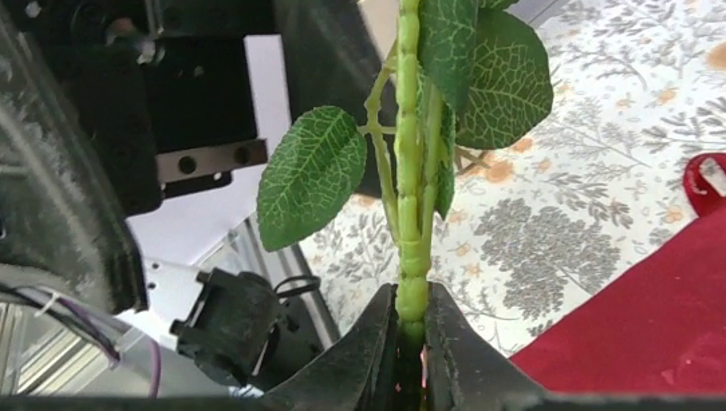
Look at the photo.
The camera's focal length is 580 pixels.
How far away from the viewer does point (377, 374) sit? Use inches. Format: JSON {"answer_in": 3.5}
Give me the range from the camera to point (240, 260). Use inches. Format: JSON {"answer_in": 30.6}
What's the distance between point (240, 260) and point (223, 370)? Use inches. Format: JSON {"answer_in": 11.5}
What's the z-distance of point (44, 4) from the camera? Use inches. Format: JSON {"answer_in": 6.6}
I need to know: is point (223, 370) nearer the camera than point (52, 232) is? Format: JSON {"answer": false}
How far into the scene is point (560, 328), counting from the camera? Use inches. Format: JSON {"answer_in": 17.5}
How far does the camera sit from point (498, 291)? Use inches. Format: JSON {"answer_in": 19.9}
